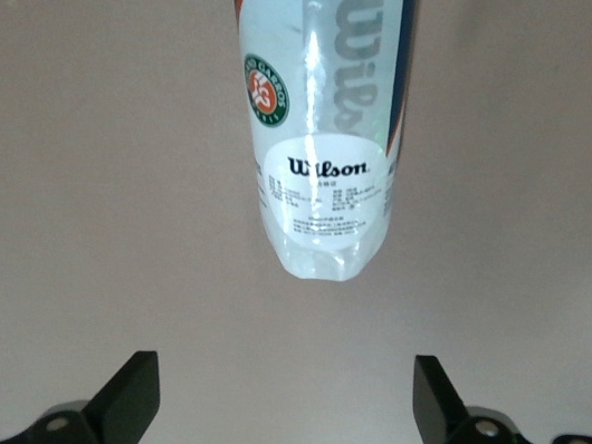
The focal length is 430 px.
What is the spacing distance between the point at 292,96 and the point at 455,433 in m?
0.124

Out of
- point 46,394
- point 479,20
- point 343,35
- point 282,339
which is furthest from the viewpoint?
point 46,394

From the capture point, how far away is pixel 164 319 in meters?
0.419

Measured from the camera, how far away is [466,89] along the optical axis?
232 millimetres

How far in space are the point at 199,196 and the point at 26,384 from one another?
0.422 metres

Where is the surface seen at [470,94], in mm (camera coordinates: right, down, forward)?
(97, -71, 234)

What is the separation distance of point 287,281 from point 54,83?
0.706 ft

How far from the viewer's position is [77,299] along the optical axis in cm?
40.8

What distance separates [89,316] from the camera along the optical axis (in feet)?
1.400

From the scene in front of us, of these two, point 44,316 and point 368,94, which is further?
point 44,316

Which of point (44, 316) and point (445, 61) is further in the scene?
point (44, 316)

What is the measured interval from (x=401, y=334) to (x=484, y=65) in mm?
259

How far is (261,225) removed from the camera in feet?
1.050

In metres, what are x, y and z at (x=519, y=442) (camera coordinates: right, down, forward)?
(0.054, 0.053, 0.102)

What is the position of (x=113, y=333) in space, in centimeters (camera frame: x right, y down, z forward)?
(-18.4, 11.2, 44.5)

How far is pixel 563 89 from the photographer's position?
227 mm

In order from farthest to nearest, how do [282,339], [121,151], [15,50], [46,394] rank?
[46,394] → [282,339] → [121,151] → [15,50]

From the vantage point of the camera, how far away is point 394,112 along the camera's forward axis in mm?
181

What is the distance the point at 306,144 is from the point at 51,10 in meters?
0.158

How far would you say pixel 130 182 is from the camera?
0.302 metres

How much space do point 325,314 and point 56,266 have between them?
0.235 meters

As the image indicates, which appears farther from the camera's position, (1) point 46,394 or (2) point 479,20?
(1) point 46,394

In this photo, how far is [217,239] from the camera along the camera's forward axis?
33.4cm
